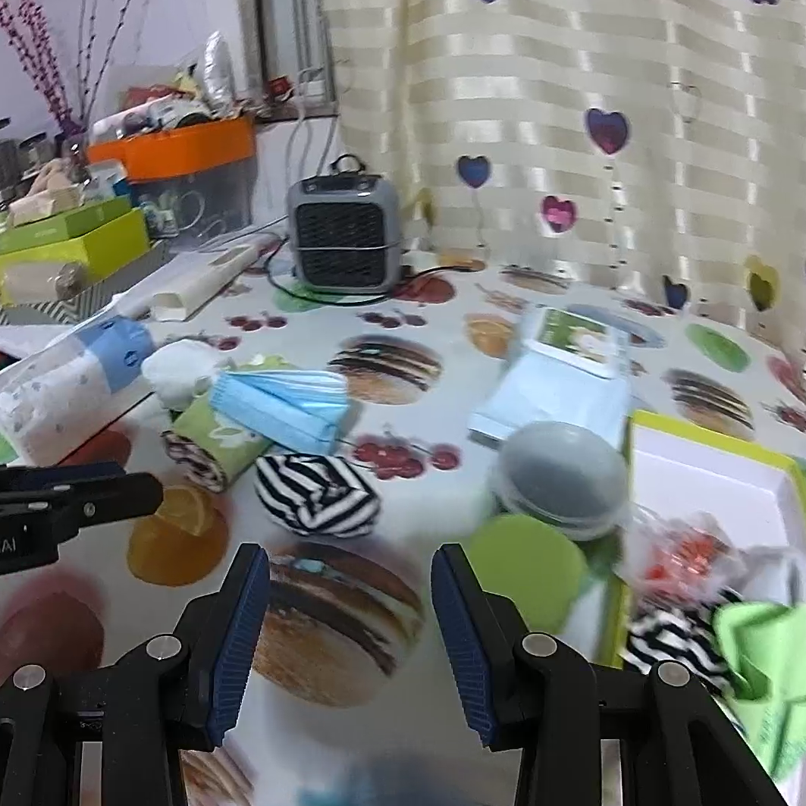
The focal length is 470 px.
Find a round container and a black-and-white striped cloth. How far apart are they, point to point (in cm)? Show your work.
Round container: at (557, 473), depth ≈ 20.3 cm
Black-and-white striped cloth: at (312, 493), depth ≈ 24.2 cm
Gap across the image ≈ 11.7 cm
Depth gap = 24.2 − 20.3 = 3.9 cm
Distance = √(gap across the image² + depth gap²) = √(11.7² + 3.9²) = 12.3 cm
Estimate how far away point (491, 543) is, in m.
0.17
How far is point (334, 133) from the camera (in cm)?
62.8
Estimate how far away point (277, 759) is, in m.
0.16
